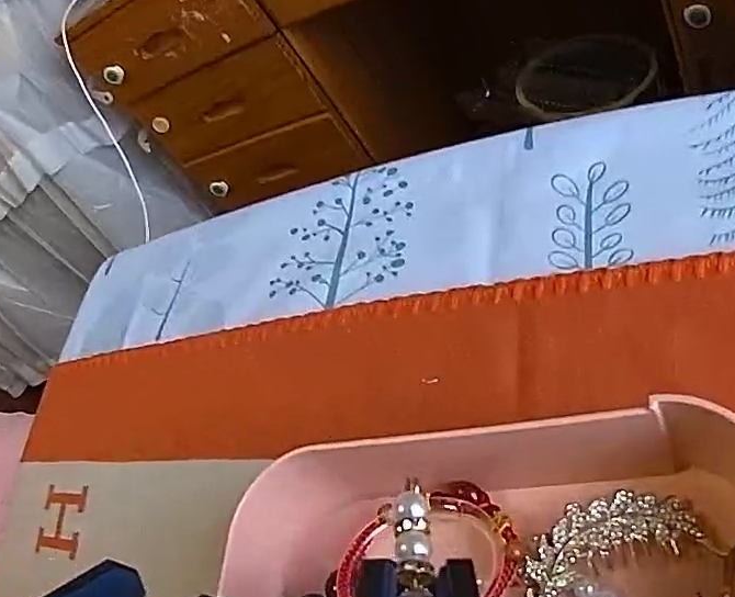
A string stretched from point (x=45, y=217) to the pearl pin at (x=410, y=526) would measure 1241 millimetres.
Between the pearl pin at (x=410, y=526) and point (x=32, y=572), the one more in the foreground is the pearl pin at (x=410, y=526).
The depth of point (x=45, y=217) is 1182 millimetres.
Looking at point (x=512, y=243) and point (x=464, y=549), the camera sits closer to point (x=464, y=549).
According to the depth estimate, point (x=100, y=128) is 1138 millimetres from the camera.
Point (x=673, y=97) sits 937 millimetres from the camera.
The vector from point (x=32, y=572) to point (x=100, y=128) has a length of 972 millimetres.
